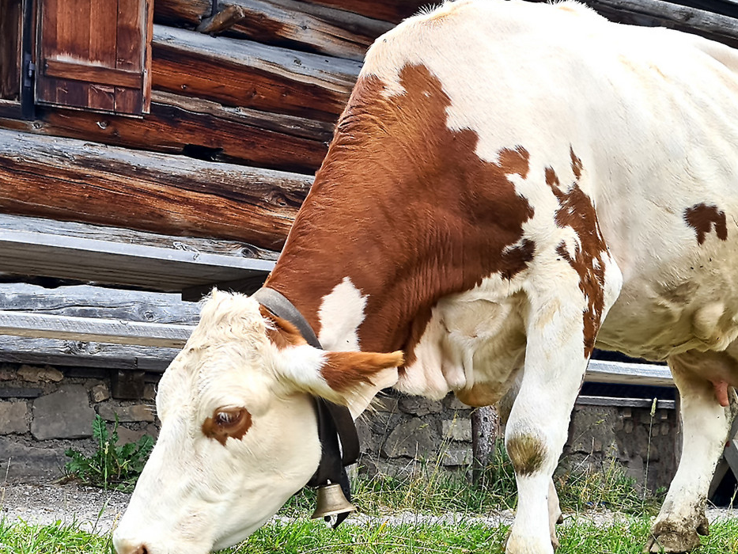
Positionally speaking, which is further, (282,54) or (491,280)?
(282,54)

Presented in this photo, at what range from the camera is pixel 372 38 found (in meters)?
7.71

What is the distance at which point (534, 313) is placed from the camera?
12.4 feet

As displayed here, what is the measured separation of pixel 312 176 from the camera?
746 centimetres

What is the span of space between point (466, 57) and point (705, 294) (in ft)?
4.19

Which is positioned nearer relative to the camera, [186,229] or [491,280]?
[491,280]

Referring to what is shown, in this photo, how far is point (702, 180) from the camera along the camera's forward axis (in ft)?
14.6

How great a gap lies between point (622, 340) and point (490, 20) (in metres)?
1.29

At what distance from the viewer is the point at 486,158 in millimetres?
3819

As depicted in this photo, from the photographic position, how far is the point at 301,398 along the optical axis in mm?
3477

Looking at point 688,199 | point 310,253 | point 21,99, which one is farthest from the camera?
point 21,99

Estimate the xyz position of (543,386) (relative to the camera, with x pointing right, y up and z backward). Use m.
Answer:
(0.52, -0.33, -3.76)

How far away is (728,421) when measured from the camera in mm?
5192

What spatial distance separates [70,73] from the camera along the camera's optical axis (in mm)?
6349

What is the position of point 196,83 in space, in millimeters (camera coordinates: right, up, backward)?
(-1001, 1122, -6983)

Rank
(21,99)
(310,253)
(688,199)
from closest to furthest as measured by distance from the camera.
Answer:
(310,253), (688,199), (21,99)

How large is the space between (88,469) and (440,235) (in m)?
2.95

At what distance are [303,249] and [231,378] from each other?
509 millimetres

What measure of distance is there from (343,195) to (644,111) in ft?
4.09

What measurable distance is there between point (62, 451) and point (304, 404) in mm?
3292

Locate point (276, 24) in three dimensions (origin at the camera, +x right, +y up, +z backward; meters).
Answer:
(-0.56, 1.52, -7.27)

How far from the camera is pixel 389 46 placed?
4135mm

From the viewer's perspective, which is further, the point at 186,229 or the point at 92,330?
the point at 186,229
